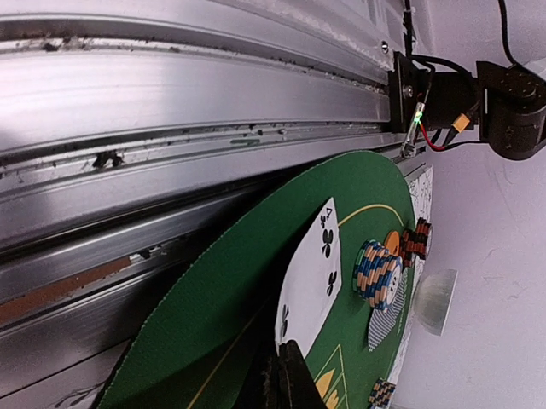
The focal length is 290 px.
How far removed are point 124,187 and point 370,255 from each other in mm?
156

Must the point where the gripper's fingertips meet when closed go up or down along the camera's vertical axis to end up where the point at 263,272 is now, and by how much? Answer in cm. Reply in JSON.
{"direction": "up", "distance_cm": 2.6}

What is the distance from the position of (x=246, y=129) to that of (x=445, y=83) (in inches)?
9.49

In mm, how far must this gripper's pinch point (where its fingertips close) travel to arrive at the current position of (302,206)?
60

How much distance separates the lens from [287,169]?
11.9cm

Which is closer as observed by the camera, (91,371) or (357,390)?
(91,371)

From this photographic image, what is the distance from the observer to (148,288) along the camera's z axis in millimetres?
82

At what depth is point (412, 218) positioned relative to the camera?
0.999 feet

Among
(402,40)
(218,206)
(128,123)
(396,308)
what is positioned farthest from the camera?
(396,308)

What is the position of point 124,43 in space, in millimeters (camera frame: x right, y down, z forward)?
(-41, -43, 63)

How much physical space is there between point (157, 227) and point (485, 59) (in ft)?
1.817

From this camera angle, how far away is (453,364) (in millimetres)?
512

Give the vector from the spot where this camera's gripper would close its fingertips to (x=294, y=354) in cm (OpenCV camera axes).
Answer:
(0.5, -0.7, -1.4)

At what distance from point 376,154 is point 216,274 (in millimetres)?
143

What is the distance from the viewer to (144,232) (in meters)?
0.079

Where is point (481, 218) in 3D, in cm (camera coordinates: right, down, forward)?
(37.8, 2.9, 43.7)

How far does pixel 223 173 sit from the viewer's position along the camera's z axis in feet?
0.300

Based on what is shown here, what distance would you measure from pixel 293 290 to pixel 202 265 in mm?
40

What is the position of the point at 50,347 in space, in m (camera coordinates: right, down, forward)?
(-0.061, 0.039, 0.056)

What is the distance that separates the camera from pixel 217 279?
0.091 m

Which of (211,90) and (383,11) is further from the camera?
(383,11)

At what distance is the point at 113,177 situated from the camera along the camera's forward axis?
6.3cm

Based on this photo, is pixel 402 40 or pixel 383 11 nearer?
pixel 383 11

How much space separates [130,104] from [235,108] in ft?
0.118

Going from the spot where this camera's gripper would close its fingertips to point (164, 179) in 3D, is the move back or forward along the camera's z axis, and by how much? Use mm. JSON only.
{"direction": "back", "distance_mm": 19}

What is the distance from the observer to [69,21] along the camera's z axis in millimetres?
46

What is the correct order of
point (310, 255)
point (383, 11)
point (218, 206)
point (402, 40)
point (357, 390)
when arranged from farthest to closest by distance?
point (357, 390) > point (402, 40) > point (383, 11) > point (310, 255) > point (218, 206)
